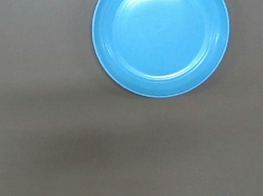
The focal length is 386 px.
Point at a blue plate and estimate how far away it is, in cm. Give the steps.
Pixel: (161, 29)
Edge pixels: (92, 29), (229, 29)
Size in pixels = 229 - 92 = 137 px
Physical size ≈ 19.8 cm
Depth = focal length × physical size / size in pixels = 386 × 19.8 / 137 = 55.8 cm
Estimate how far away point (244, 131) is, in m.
0.60
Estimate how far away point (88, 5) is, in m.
0.56
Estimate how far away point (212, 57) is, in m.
0.56
